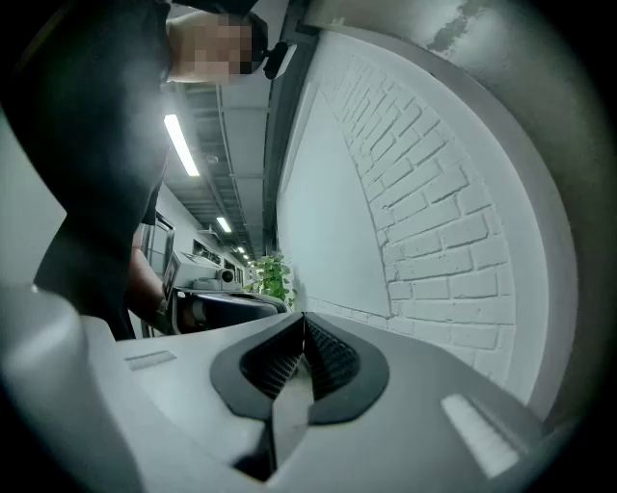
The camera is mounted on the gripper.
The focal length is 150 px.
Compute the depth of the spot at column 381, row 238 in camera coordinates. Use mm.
514 millimetres.
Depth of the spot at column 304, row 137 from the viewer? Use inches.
53.8 inches.
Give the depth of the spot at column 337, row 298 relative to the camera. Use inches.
33.7 inches.
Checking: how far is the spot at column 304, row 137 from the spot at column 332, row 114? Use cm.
69.8 centimetres.
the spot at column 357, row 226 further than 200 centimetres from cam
No.
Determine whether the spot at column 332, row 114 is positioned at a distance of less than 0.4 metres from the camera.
No.
